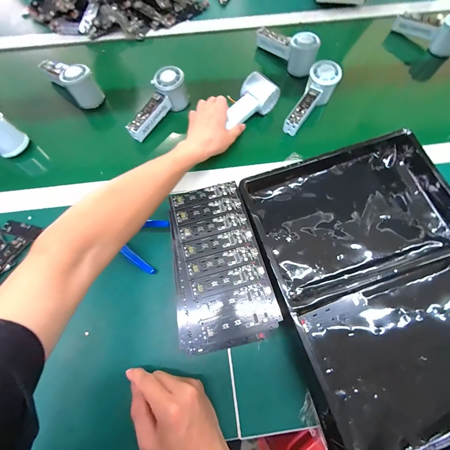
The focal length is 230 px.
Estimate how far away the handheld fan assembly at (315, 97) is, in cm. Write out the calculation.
Opposite edges: (330, 60), (292, 136)
True span: about 16.7 cm
Span in pixels = sqrt((330 - 292)^2 + (136 - 60)^2) = 85 px
Distance from the camera = focal length * true span / span in pixels = 230 * 16.7 / 85 = 45.2 cm
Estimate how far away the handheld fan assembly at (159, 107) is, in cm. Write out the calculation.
Opposite edges: (180, 69), (140, 142)
True span: about 16.7 cm
Span in pixels = sqrt((180 - 140)^2 + (142 - 69)^2) = 83 px
Distance from the camera = focal length * true span / span in pixels = 230 * 16.7 / 83 = 46.3 cm
